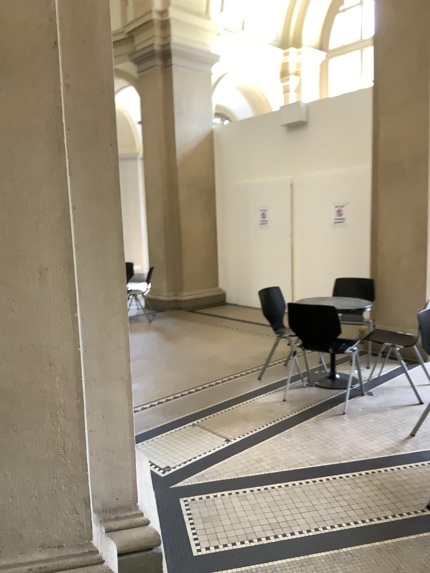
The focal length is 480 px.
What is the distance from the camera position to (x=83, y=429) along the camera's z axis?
5.72 ft

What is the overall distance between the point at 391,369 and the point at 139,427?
237 centimetres

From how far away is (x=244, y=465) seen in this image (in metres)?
2.83

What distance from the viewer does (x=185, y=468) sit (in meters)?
2.81

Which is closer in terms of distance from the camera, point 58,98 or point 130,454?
point 58,98

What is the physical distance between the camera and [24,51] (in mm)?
1535

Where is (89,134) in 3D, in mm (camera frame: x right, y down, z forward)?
(-467, -557, 1777)

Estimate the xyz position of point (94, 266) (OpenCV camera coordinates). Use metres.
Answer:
(-0.47, -0.07, 1.84)

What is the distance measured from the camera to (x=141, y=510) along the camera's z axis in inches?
88.7

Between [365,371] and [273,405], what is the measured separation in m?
1.13

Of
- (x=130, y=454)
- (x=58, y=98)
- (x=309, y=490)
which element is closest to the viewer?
(x=58, y=98)

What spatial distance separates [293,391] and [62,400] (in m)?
2.66

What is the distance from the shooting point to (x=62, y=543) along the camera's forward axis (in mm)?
1752

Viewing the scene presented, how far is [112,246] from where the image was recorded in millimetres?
1840

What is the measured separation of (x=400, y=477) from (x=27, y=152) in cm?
249

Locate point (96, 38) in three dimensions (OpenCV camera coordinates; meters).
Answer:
(-0.43, -0.90, 1.74)

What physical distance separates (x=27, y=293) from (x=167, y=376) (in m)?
3.01

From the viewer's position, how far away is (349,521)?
2291 millimetres

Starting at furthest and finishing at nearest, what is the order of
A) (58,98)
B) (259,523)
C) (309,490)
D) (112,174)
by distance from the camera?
(309,490) > (259,523) > (112,174) > (58,98)

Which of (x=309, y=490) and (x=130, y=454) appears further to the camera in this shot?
(x=309, y=490)

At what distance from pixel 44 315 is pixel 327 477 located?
72.6 inches

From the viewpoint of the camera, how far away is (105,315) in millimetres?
1873
